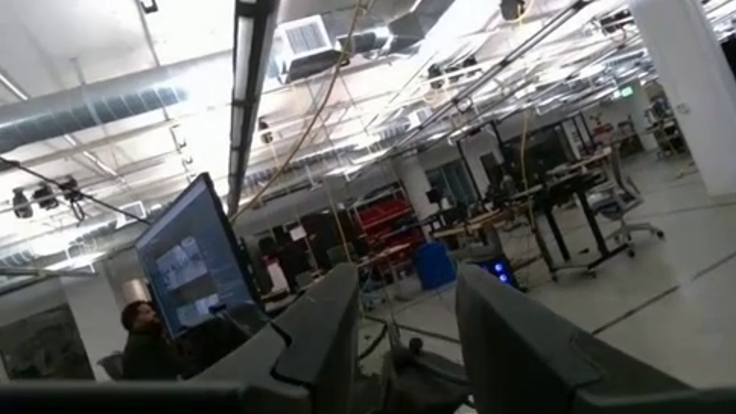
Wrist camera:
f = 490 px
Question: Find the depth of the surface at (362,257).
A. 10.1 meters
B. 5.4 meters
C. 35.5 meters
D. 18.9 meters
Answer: B

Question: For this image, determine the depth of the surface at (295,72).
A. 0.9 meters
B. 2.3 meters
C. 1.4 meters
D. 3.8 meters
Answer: D

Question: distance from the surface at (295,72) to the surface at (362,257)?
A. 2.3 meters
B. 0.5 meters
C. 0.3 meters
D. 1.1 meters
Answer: A

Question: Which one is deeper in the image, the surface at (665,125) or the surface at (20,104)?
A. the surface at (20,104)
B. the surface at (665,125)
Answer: B

